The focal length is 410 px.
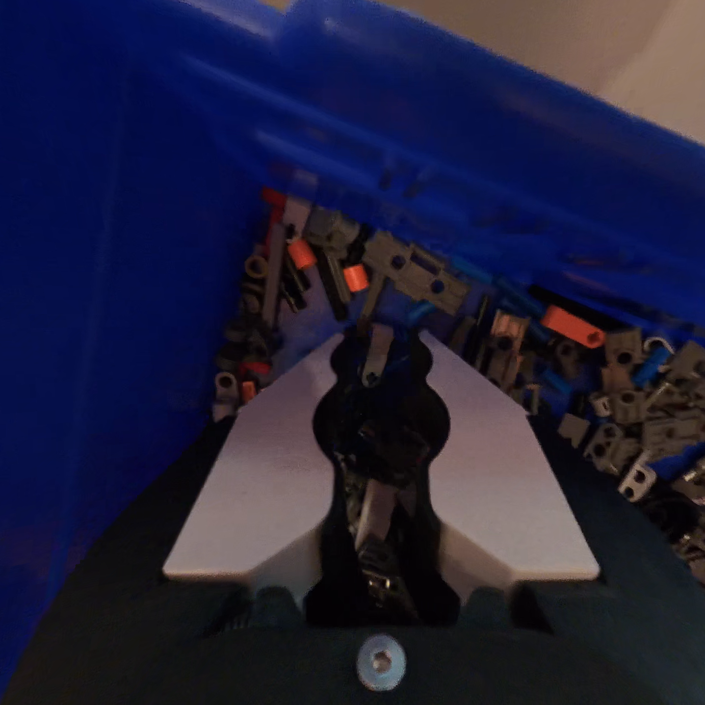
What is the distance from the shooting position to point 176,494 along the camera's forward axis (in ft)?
0.251

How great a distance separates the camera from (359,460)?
0.160 m

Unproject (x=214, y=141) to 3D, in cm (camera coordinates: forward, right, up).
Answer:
(9.9, -3.0, 4.7)

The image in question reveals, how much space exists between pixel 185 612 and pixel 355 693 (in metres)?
0.027

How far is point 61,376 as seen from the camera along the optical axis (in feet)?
0.249

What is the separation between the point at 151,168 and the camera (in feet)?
0.266

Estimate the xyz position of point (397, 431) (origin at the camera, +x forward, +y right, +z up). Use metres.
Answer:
(0.158, 0.019, -0.031)

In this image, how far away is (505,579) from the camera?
0.059m

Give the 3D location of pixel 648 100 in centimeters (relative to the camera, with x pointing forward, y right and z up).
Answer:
(13.5, 10.0, 8.4)

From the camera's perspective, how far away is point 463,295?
0.142 meters

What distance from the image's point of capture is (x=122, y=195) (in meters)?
0.076

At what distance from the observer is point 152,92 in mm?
75

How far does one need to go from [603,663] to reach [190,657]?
50mm

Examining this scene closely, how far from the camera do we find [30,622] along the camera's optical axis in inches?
3.52

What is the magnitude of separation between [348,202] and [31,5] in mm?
77
